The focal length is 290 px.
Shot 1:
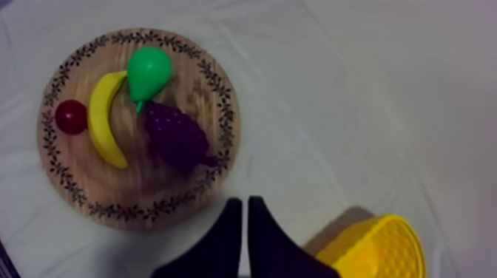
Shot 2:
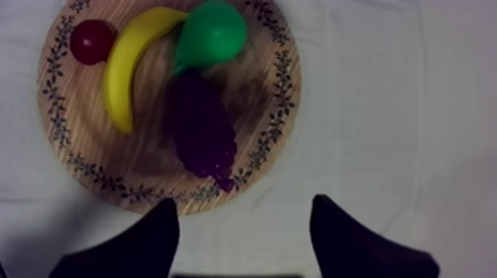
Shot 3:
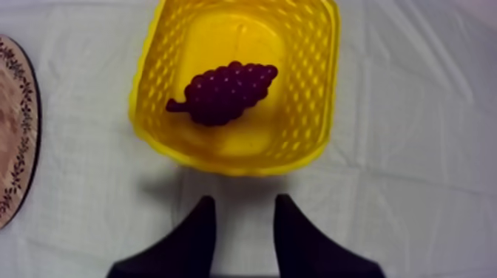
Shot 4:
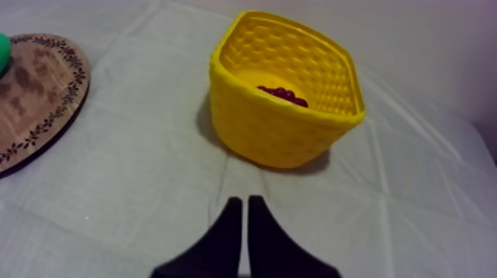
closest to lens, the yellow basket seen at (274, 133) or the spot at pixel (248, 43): the yellow basket seen at (274, 133)
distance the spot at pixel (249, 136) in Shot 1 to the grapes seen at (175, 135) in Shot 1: 0.124 metres
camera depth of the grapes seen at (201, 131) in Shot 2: 0.270 metres
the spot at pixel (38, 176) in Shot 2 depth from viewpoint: 0.264 metres
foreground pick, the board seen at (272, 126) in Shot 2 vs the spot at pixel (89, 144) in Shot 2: the spot at pixel (89, 144) in Shot 2
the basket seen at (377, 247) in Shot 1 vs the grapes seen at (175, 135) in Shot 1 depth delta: 0.107 metres
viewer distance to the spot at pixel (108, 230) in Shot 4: 0.233 metres
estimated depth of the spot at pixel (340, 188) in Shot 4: 0.359 metres
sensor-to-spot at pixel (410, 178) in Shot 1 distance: 0.532 metres
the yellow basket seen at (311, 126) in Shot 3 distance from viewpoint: 0.285 metres
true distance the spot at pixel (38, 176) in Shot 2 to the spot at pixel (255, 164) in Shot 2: 0.263 metres
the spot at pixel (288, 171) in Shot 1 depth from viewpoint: 0.443 metres
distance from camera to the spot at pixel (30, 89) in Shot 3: 0.280 metres
